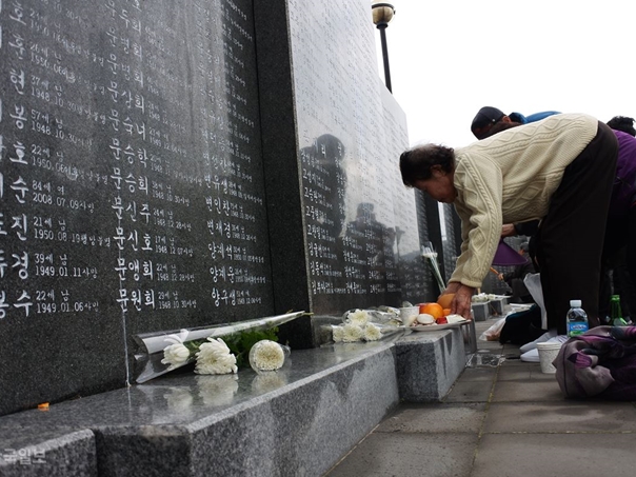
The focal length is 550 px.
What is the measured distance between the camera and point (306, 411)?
182cm

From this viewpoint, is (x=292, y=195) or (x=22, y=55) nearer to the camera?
(x=22, y=55)

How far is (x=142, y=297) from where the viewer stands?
2.28 m

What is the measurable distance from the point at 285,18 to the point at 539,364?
2947 millimetres

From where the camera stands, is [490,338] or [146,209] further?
[490,338]

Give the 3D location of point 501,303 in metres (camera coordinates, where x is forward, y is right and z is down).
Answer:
(11.36, 3.81, 1.35)

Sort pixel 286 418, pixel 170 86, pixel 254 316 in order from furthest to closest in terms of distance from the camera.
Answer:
1. pixel 254 316
2. pixel 170 86
3. pixel 286 418

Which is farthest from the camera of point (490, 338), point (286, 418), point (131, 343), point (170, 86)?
point (490, 338)

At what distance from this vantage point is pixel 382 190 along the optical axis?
6.07 m

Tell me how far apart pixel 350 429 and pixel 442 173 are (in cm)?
216

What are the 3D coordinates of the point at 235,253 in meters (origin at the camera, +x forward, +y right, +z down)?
(3.09, -0.46, 0.08)

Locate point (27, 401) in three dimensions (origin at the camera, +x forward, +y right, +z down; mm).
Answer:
(1722, -891, 501)

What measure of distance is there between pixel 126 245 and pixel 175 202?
44 centimetres

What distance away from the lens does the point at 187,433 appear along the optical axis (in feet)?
4.01

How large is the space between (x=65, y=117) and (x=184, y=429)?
52.1 inches

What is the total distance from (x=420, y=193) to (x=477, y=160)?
241 inches

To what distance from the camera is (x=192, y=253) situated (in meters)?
2.67

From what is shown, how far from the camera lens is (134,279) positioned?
2245 millimetres

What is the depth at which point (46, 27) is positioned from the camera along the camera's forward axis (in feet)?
6.57

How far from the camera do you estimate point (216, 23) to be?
3.28m

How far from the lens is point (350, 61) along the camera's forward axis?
5.27 m

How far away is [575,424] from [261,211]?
210 centimetres

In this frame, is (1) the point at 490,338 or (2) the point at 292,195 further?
(1) the point at 490,338
